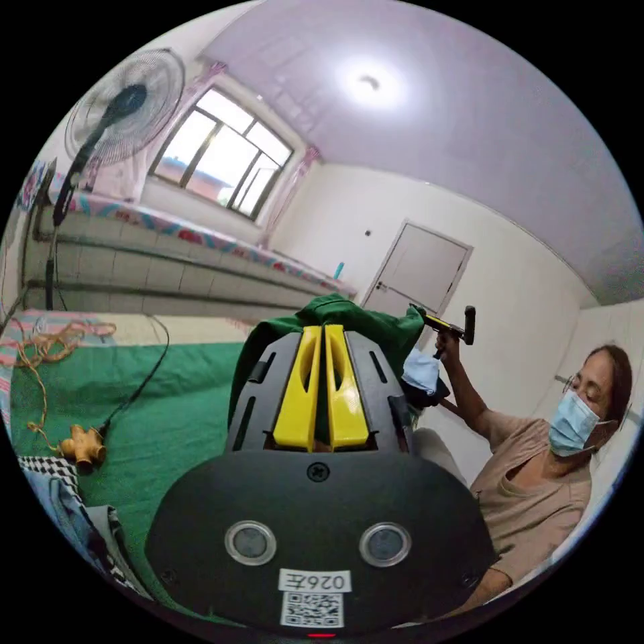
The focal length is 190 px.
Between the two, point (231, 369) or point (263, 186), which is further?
point (263, 186)

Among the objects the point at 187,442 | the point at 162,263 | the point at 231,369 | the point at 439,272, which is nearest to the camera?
the point at 187,442

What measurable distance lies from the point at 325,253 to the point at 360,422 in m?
3.612

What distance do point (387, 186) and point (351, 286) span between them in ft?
6.926

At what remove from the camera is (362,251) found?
122.12 inches

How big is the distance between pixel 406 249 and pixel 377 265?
0.562 meters

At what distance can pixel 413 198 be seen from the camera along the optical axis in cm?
269.1

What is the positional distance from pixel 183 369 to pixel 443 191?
13.636 ft

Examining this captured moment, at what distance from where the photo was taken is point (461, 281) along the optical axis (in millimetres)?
2360

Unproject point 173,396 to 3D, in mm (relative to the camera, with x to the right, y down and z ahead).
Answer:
(-442, 199, 423)

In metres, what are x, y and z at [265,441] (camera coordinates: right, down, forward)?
(-0.022, 0.041, 0.060)

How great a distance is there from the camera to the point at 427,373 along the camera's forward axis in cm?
107.6

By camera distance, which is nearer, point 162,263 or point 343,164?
point 162,263

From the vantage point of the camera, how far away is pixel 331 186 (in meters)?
3.327

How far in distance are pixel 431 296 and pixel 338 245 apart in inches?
72.59

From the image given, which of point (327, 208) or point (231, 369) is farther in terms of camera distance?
point (327, 208)

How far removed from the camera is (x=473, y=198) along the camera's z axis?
2200 mm

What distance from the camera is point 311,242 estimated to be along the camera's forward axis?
3488mm

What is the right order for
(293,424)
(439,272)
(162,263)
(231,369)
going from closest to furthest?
(293,424)
(231,369)
(162,263)
(439,272)

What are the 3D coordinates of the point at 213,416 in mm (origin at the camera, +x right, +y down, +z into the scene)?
(-305, 243, 431)

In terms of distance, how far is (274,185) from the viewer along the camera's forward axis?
3186mm

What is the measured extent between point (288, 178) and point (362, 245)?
2113mm

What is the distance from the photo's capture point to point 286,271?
176.7 centimetres
